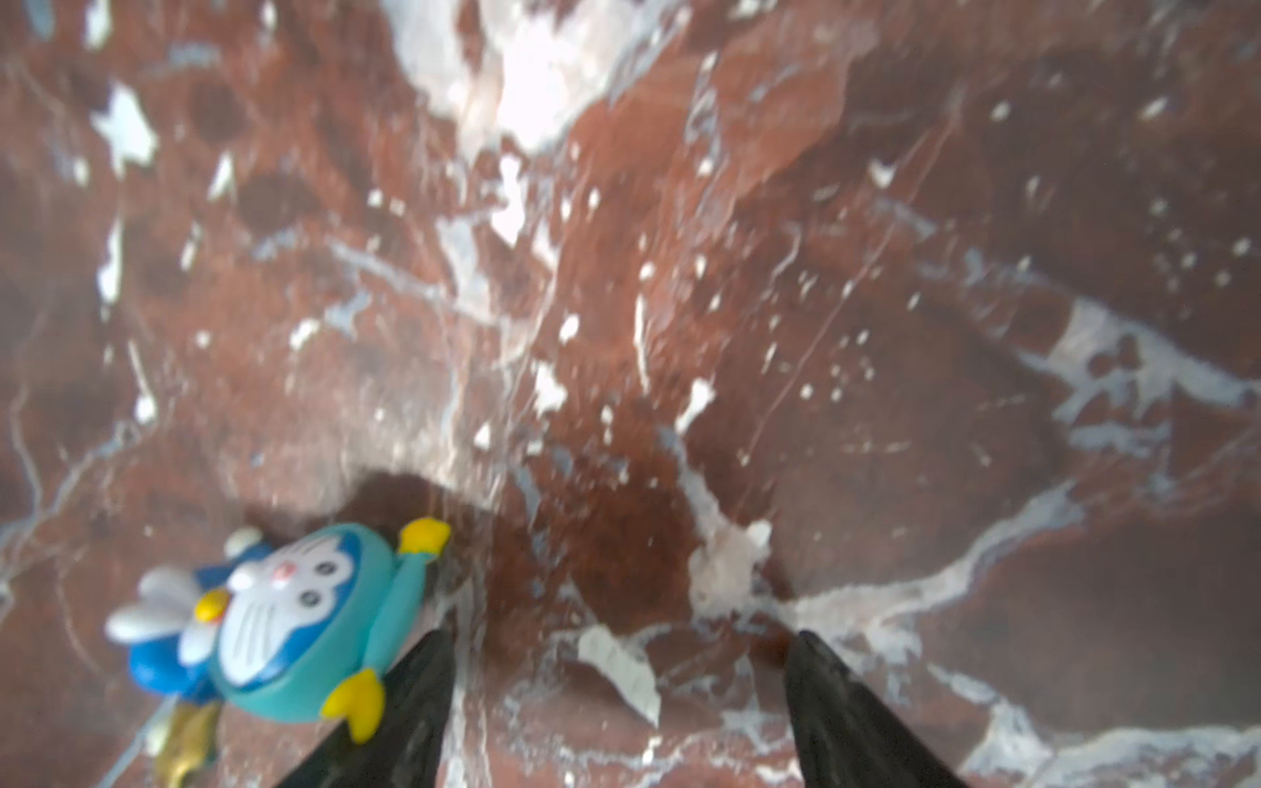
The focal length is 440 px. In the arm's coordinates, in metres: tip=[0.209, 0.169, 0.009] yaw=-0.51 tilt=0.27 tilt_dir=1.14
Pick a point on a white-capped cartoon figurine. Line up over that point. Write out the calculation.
White-capped cartoon figurine: at (278, 633)
Where the gripper would land: (609, 642)
Error right in the image ≈ -0.049 m
Error up in the image ≈ 0.022 m
Image right, in the arm's axes = (cos(yaw), sin(yaw)) = (cos(-0.51), sin(-0.51)) = (0.873, -0.488)
Image up, in the arm's axes = (-sin(yaw), cos(yaw)) = (0.488, 0.873)
Move = error right × image right + error up × image up = -0.049 × (0.873, -0.488) + 0.022 × (0.488, 0.873) = (-0.032, 0.043) m
New position = tip + move = (0.209, 0.169) + (-0.032, 0.043) = (0.177, 0.212) m
Distance to move = √((-0.032)² + 0.043²) = 0.054 m
Already lined up (within 0.02 m)? 0.054 ≥ 0.02, so no
